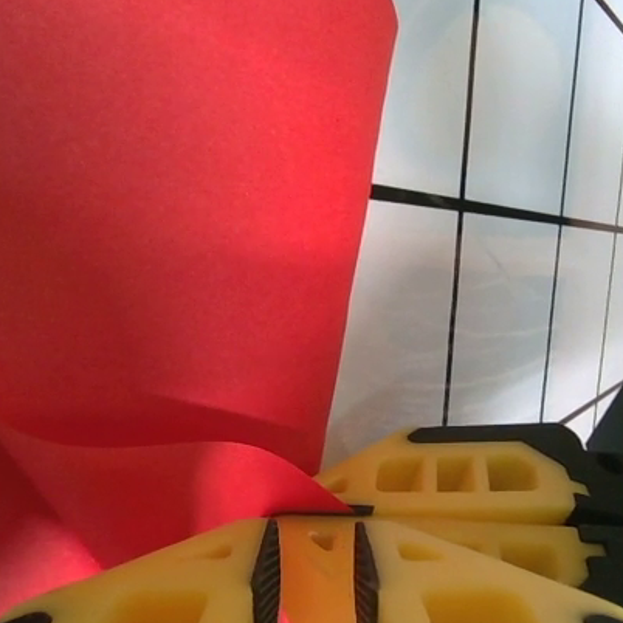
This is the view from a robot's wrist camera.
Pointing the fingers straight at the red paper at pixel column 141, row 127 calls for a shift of 2.9 cm to the left and 5.6 cm up.
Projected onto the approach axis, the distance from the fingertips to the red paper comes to 3.6 cm.
